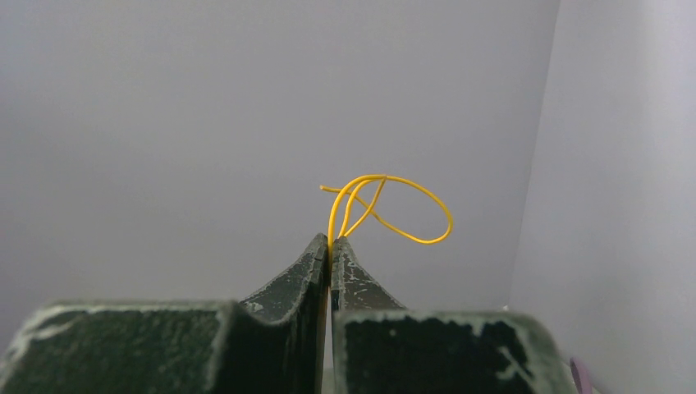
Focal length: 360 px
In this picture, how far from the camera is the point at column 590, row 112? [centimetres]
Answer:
71.8 cm.
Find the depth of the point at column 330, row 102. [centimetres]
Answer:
63.2 cm.
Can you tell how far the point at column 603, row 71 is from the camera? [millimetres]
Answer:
680 mm.
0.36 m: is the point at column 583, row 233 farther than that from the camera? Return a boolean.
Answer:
True
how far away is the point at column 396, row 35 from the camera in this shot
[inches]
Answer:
24.8 in.
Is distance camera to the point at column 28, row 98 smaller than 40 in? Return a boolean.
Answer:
True
